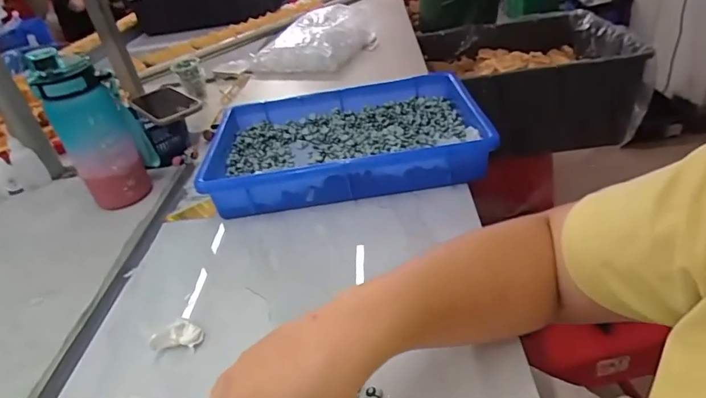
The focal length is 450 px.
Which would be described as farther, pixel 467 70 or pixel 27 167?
pixel 467 70

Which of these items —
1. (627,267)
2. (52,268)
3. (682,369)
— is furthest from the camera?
(52,268)

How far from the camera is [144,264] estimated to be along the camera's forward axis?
0.533 metres

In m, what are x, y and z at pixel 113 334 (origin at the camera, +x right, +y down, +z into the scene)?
(-0.241, 0.136, 0.455)

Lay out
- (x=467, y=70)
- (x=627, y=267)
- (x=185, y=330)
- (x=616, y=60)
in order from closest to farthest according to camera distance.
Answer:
1. (x=627, y=267)
2. (x=185, y=330)
3. (x=616, y=60)
4. (x=467, y=70)

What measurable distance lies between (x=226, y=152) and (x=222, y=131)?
0.055 meters

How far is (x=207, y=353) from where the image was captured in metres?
0.410

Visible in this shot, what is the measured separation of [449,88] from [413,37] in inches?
18.69

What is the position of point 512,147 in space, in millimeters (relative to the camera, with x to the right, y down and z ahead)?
(415, -134, 1184)

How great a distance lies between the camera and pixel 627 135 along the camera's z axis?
1.236m

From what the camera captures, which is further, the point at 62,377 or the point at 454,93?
the point at 454,93

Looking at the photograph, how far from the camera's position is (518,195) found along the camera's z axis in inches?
51.25

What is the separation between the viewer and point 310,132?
0.727m

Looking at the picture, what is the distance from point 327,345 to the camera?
0.861ft

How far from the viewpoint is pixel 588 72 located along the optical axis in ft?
3.486

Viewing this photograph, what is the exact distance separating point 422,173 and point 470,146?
0.065 metres

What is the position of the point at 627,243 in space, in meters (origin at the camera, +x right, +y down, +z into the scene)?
(0.173, 0.028, 0.287)

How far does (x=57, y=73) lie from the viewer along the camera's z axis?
54.4cm

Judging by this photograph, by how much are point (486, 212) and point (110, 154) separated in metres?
1.020

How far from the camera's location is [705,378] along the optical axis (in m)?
0.234

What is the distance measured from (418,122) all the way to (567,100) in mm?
585

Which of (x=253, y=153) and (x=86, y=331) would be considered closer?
(x=86, y=331)

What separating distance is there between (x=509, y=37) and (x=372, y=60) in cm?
53.0
